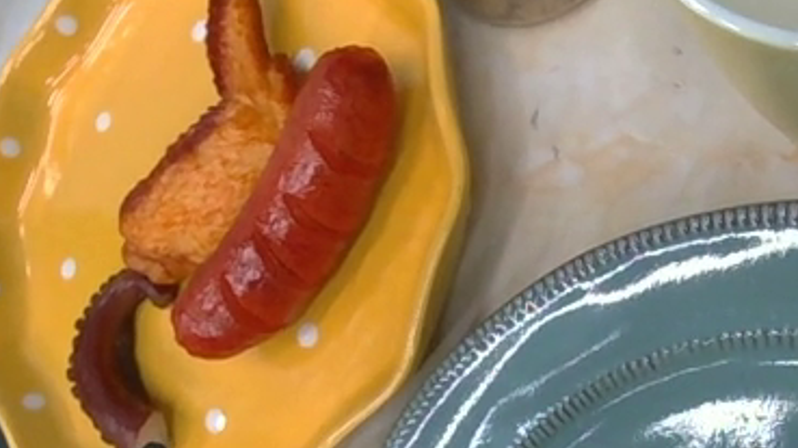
**Reply with right or left: which side of the grey-blue plate @ [781, 325] is the sausage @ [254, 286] on in the image?**
left

**Given a 6.7 cm finger opening, is the sausage too wide? True or false?**
false

